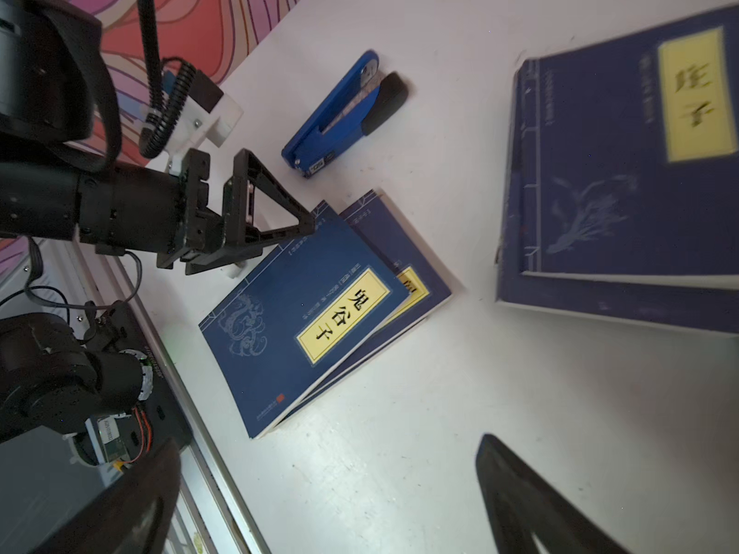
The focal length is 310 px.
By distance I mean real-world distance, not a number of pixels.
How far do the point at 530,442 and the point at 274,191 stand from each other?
10.91 inches

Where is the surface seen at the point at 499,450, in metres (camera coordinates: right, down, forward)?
(0.036, 0.046, 0.093)

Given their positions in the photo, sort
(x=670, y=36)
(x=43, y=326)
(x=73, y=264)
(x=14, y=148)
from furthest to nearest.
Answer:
(x=73, y=264)
(x=670, y=36)
(x=43, y=326)
(x=14, y=148)

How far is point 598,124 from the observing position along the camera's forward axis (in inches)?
10.72

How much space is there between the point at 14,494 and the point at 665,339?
0.698 meters

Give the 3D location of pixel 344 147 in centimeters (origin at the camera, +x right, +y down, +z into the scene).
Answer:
(-3.1, -14.2, 36.2)

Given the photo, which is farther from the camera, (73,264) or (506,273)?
(73,264)

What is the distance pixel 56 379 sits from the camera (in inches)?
8.83

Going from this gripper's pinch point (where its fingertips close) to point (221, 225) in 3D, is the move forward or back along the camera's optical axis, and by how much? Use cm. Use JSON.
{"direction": "forward", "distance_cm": 11.3}

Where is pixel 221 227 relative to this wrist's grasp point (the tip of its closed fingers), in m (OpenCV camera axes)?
(-0.093, -0.083, 0.113)

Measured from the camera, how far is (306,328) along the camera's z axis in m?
0.296

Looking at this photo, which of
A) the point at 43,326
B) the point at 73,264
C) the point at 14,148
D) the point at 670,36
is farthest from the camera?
the point at 73,264

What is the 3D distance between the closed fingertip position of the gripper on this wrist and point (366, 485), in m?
0.222

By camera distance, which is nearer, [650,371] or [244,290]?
[650,371]

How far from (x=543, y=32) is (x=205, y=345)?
498 mm

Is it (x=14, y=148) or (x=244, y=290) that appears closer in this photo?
(x=14, y=148)

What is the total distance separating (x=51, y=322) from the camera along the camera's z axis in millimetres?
246

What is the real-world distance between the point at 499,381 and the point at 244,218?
24.4 cm

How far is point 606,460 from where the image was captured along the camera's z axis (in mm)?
260

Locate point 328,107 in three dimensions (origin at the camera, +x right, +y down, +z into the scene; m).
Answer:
(-0.049, -0.180, 0.349)

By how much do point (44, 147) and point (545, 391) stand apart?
0.387 m

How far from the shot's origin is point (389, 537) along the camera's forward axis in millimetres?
266

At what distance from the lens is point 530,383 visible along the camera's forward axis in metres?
0.281

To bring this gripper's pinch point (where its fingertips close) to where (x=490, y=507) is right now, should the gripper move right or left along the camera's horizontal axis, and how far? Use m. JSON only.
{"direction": "right", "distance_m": 0.047}

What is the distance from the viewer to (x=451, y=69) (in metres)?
0.373

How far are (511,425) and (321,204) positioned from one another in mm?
259

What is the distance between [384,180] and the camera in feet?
1.158
